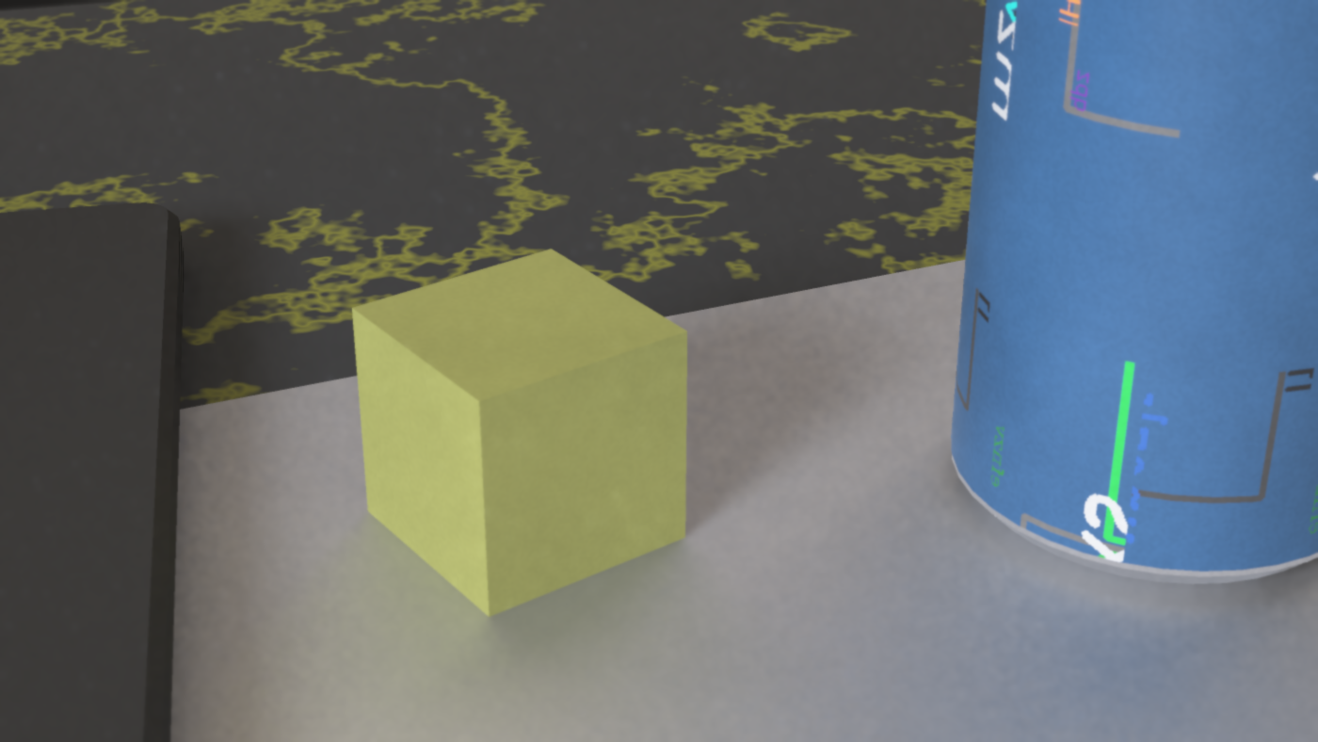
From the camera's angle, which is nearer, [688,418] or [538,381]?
[538,381]

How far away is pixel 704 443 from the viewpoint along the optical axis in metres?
0.334

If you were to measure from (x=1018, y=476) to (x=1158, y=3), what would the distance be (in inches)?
3.04

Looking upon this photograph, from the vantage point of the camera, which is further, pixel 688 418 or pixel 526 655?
pixel 688 418

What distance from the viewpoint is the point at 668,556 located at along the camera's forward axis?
30.5 centimetres

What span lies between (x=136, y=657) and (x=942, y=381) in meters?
0.154

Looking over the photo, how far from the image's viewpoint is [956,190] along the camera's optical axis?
0.431 metres

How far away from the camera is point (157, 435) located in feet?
1.025

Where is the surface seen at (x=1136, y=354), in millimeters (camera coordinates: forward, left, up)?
(279, -67, 2)

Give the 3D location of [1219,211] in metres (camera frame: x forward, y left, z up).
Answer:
(0.266, -0.074, 0.021)

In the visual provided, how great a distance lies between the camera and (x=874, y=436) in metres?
0.337

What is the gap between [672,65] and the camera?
19.74 inches

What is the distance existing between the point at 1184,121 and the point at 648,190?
0.603 feet

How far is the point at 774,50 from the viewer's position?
1.679 ft

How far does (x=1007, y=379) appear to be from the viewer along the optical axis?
29.6 cm

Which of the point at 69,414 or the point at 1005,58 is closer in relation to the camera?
the point at 1005,58

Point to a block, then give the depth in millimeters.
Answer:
(522, 426), 280 millimeters

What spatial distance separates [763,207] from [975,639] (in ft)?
0.516
